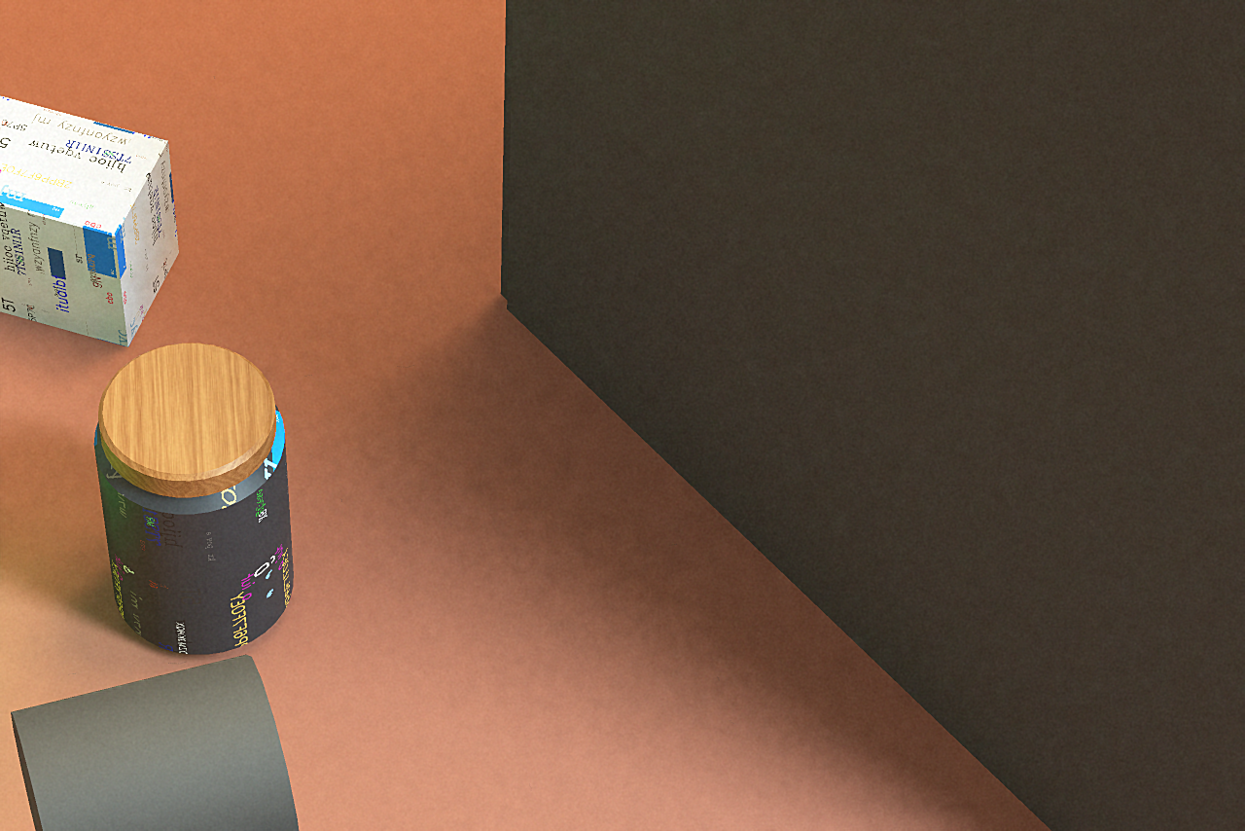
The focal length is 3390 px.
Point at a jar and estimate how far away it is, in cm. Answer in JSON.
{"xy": [195, 498], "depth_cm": 135.5}
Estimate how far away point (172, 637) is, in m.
1.426
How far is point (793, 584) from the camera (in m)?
1.476
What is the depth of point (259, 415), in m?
1.363
